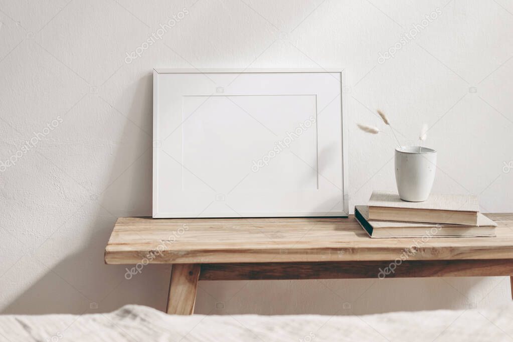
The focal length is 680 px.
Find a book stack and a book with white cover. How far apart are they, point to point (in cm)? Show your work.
Book stack: at (423, 217), depth ≈ 129.7 cm
Book with white cover: at (421, 227), depth ≈ 129.2 cm
Difference in the image plane ≈ 2.0 cm
Depth difference = 129.7 - 129.2 = 0.5 cm
Distance = √(difference in the image plane² + depth difference²) = √(2.0² + 0.5²) = 2.1 cm
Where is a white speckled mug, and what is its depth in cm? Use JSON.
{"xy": [415, 172], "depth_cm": 132.8}
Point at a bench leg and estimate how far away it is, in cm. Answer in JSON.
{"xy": [182, 289], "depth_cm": 129.3}
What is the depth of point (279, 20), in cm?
144.0
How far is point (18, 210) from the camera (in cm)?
147.0
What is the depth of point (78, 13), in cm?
142.2
